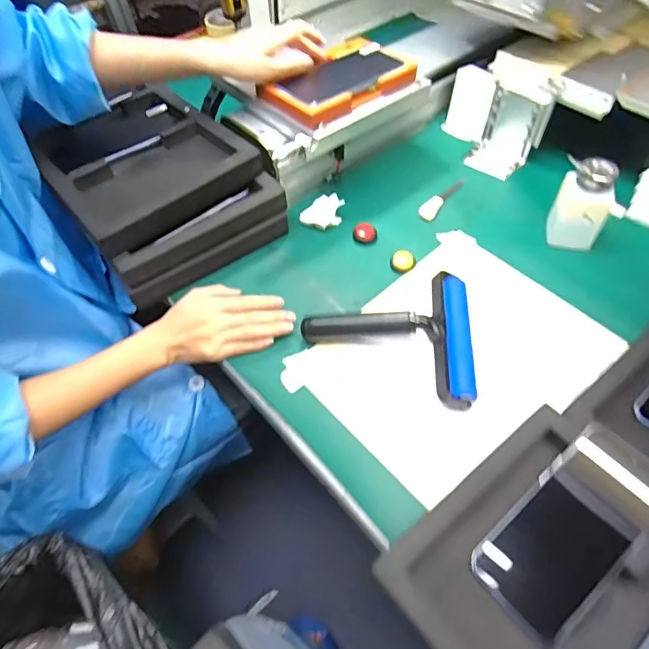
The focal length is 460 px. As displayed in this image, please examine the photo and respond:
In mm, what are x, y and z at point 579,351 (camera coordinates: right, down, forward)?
(269, 28, 488)

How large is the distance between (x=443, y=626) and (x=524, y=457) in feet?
0.494

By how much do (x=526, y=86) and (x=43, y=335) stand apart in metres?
0.681

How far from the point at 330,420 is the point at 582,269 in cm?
39.5

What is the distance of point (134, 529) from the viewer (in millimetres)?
640

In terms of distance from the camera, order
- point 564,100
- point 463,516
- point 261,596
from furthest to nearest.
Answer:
point 261,596
point 564,100
point 463,516

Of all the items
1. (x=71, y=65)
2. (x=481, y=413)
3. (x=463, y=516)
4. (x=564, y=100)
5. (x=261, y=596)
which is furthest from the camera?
(x=261, y=596)

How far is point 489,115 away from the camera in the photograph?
0.700m

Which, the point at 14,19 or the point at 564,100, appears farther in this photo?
the point at 564,100

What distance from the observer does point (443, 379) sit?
1.500ft

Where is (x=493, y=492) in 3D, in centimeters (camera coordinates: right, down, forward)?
(14.3, 14.2, 39.2)

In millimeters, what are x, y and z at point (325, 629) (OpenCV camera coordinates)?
(2, 630, 952)

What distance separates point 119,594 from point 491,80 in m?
0.814

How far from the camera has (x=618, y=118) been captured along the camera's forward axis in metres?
0.621

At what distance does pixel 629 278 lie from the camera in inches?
22.59

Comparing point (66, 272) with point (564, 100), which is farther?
point (564, 100)

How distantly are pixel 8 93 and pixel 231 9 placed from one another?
15.43 inches

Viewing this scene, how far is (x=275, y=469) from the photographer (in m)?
1.055

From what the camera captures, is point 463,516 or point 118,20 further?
point 118,20

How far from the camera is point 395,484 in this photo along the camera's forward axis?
434mm

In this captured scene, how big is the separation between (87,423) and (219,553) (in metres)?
0.593

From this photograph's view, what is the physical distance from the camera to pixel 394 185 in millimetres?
668

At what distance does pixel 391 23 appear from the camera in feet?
3.384
